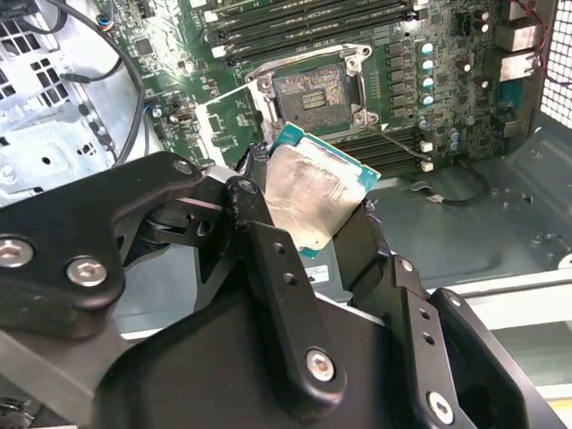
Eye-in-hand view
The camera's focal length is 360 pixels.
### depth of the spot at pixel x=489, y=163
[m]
0.319 m

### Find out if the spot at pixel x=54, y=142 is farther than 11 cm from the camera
Yep

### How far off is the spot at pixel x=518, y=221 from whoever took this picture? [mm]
253 mm

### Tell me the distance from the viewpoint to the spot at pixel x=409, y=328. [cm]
8.5 cm

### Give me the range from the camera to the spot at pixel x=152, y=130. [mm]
333 mm

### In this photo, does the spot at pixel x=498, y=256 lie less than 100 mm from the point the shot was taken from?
Nope

